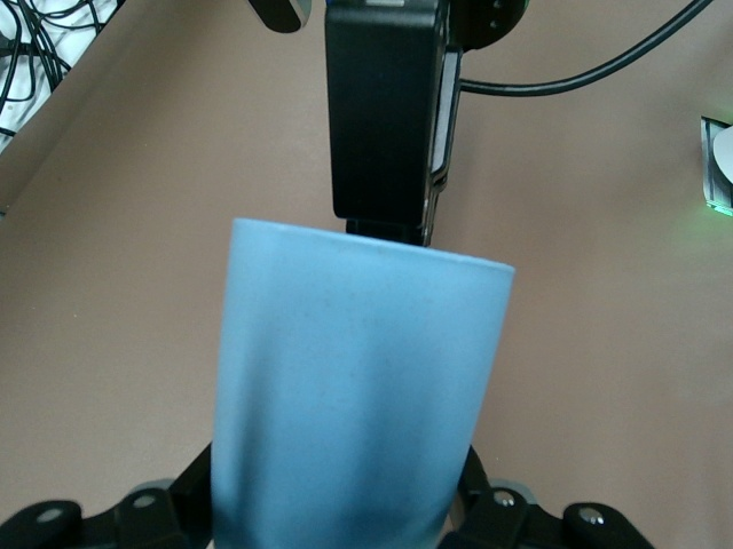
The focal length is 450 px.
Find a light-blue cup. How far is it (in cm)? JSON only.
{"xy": [360, 340], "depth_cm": 9.0}
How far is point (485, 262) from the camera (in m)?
0.094
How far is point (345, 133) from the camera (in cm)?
18.3
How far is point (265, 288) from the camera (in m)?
0.092
